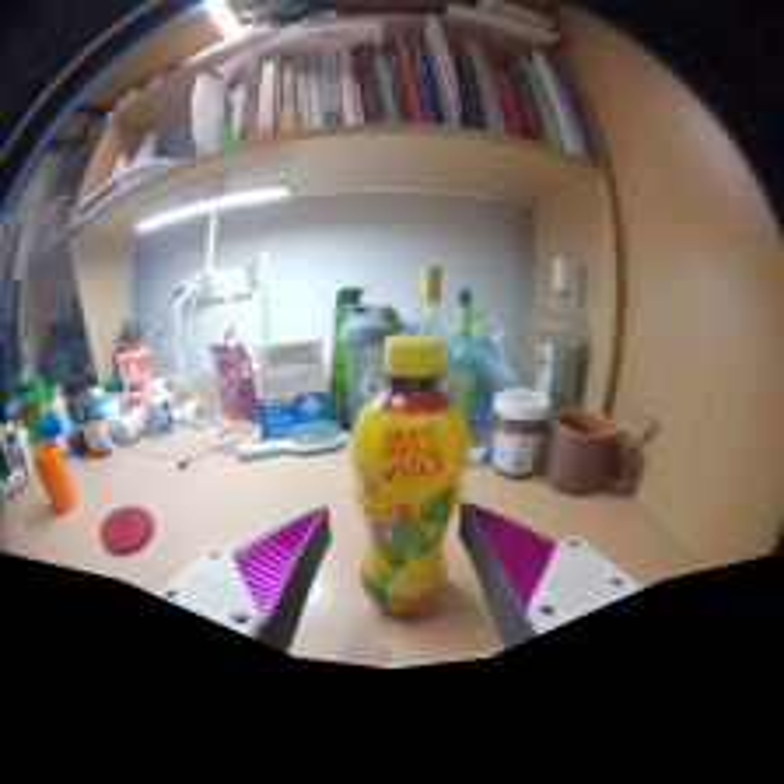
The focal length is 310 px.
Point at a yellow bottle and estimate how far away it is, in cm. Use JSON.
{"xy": [411, 442], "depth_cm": 13.8}
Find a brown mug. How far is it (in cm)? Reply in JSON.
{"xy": [582, 460], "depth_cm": 31.7}
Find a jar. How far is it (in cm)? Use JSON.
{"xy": [519, 425], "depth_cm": 37.0}
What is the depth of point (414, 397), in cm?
14.5
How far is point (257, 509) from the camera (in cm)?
31.7
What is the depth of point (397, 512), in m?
0.148
